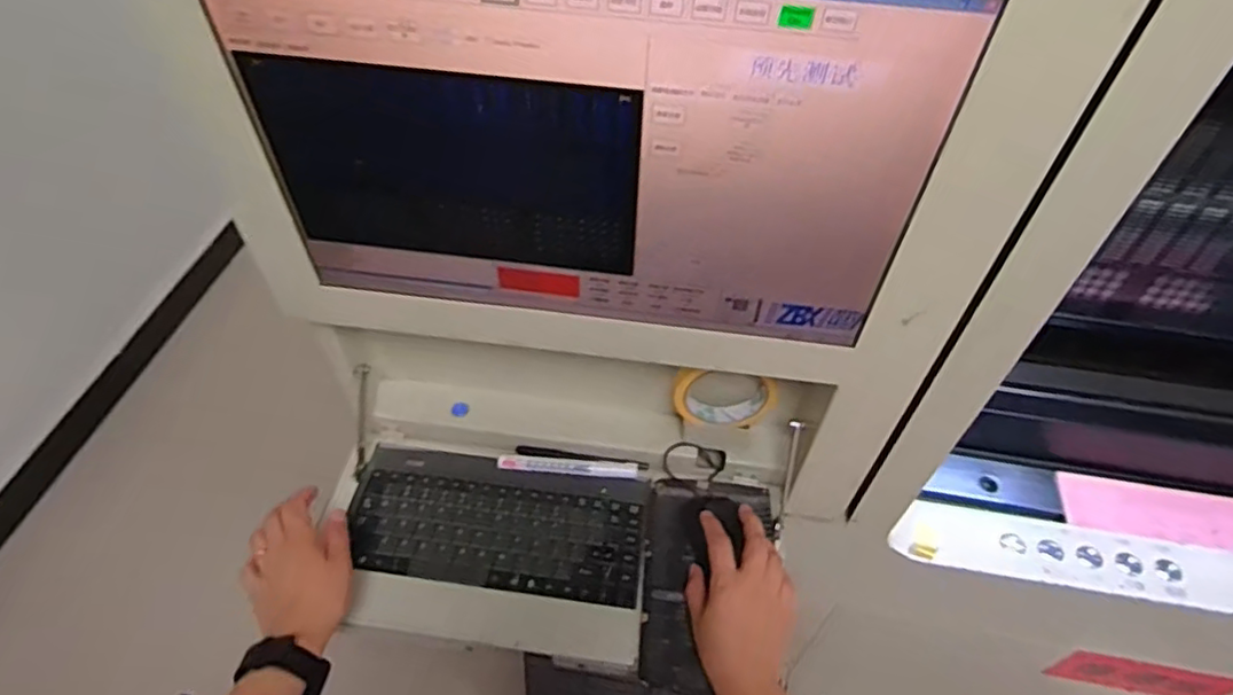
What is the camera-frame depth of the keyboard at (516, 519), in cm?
68.2
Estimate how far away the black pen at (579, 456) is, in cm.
72.8
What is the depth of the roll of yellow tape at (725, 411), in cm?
68.0
